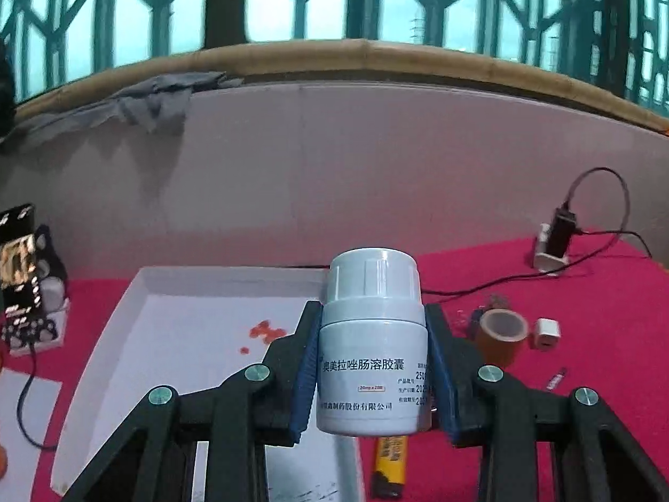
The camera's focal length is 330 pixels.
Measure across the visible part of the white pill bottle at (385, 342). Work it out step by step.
True span ≈ 3.3 cm
Endpoints: (319, 342), (427, 342)
Span in pixels = 427 - 319 = 108 px
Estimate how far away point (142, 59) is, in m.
0.429
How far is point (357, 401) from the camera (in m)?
0.084
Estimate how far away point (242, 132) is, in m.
0.354
